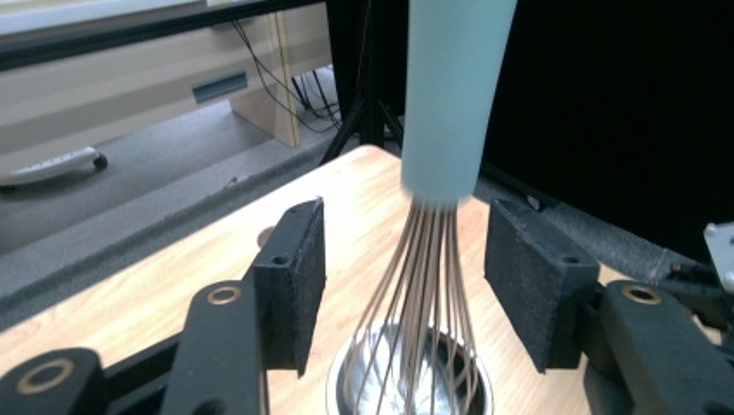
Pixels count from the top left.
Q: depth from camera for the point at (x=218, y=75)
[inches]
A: 52.3 in
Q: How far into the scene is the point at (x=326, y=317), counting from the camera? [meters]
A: 0.393 m
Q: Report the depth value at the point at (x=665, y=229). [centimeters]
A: 107.3 cm
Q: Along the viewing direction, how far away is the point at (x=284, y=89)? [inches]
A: 59.9 in
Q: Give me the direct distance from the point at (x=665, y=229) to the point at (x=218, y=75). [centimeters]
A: 150.6 cm
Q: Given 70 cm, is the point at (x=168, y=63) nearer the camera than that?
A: No
